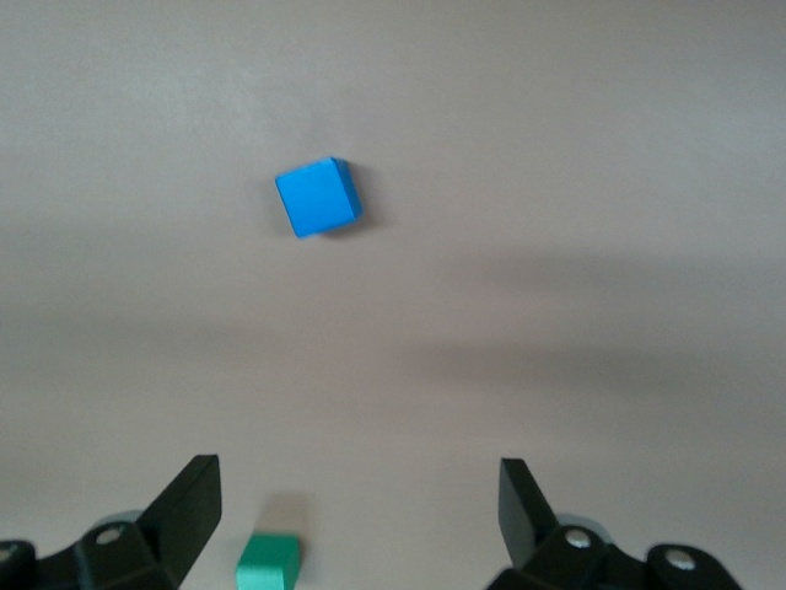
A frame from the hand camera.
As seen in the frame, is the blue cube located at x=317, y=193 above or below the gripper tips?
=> In the frame, the blue cube located at x=317, y=193 is above the gripper tips.
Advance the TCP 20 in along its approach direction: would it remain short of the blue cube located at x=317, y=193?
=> Nope.
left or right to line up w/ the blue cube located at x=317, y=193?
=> Pretty sure it's left.
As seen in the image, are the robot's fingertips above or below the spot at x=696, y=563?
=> In the image, the robot's fingertips are above the spot at x=696, y=563.
